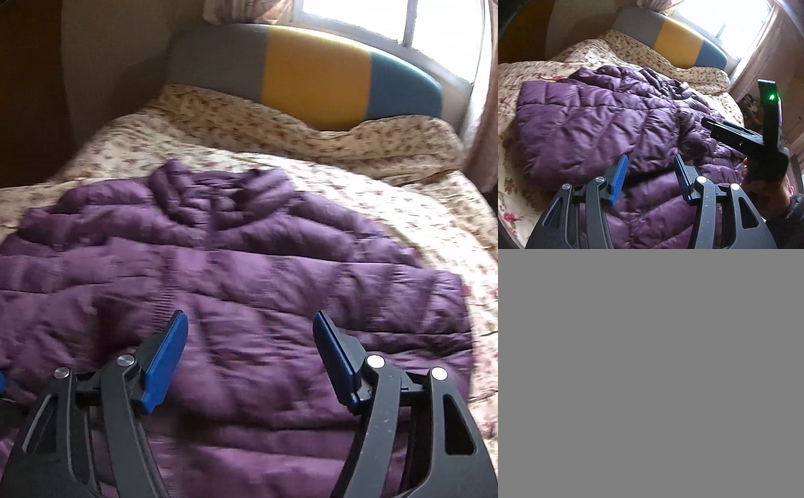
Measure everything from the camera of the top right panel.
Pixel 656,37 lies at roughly 70.1 centimetres from the camera.
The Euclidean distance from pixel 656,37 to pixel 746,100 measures 146.7 centimetres.
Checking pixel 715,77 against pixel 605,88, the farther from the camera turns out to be pixel 715,77.
